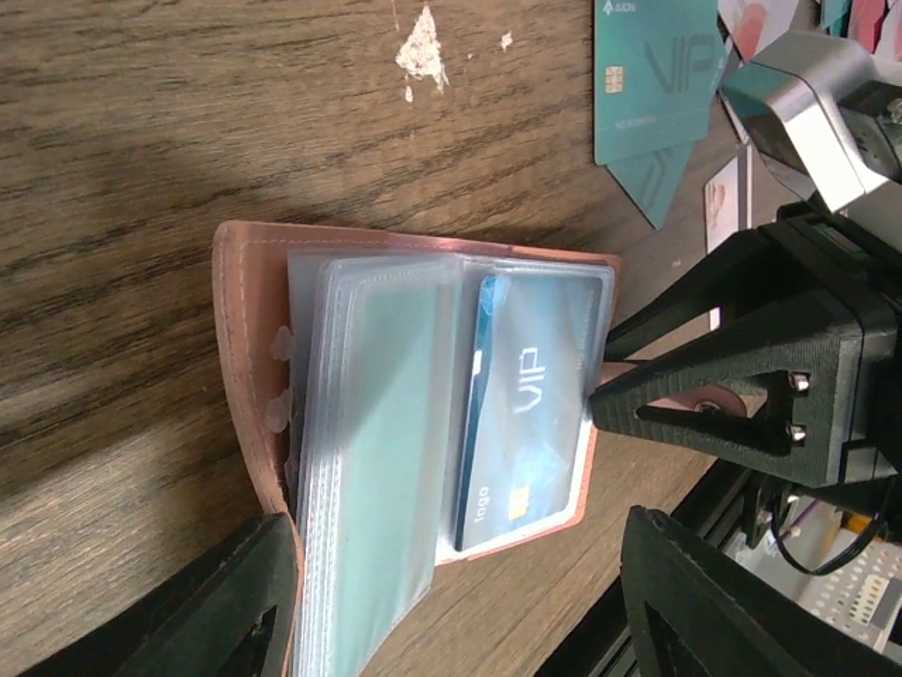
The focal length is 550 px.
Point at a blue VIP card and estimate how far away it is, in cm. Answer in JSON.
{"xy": [537, 320], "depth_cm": 16.8}
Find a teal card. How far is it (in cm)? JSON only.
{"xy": [658, 48], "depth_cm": 20.4}
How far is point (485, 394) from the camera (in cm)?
16.1
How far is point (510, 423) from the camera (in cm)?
17.1
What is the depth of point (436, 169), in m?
0.147
